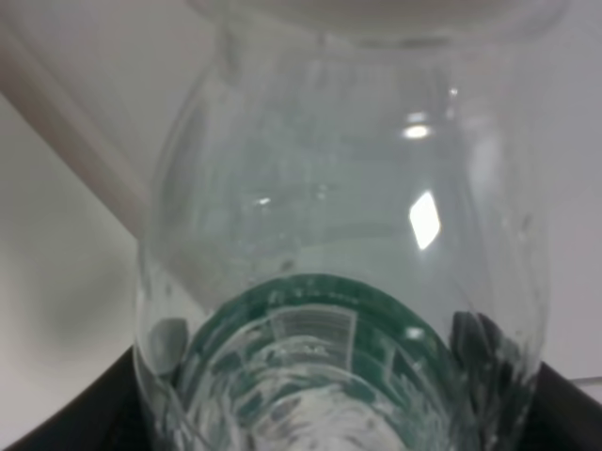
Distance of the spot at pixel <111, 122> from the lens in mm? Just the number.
297
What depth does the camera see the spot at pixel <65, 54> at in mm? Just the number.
287
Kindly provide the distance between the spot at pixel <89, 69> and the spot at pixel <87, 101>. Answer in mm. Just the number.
16
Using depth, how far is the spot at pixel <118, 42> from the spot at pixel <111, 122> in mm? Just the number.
40
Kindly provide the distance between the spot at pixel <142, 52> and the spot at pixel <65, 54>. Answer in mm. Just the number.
38
